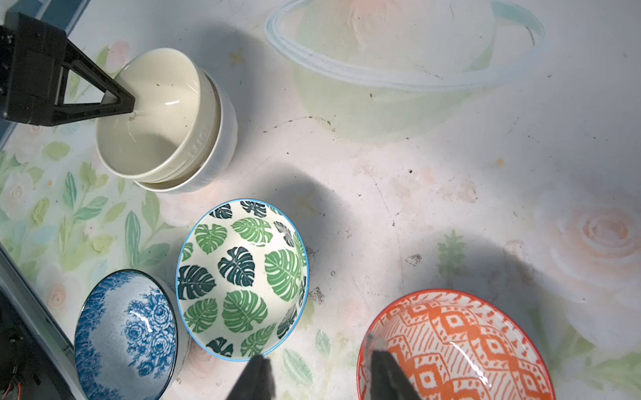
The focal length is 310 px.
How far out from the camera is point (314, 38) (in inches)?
13.02

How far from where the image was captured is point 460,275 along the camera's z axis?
0.263m

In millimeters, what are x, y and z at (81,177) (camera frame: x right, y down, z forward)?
(-314, -27, 393)

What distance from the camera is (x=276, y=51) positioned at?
34.1 cm

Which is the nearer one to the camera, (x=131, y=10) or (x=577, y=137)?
(x=577, y=137)

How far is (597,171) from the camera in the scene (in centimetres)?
24.8

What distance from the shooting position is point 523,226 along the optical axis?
0.257 meters

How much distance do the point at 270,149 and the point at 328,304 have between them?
0.518 feet

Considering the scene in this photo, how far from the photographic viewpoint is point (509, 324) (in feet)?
0.662

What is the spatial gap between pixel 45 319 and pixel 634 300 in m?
0.601

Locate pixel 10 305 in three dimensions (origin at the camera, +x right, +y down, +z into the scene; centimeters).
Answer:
(-39.4, 12.5, 38.3)

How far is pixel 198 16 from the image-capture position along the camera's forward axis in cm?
38.1

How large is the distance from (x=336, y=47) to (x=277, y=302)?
249mm

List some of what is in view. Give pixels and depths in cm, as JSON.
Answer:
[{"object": "round white bowl", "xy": [224, 144], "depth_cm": 27.7}]

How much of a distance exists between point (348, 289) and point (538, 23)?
0.918 feet

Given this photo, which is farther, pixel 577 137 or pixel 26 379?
pixel 26 379

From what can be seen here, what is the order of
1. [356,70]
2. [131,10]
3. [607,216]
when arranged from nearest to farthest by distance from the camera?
[607,216] < [356,70] < [131,10]

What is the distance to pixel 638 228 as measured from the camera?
237 millimetres
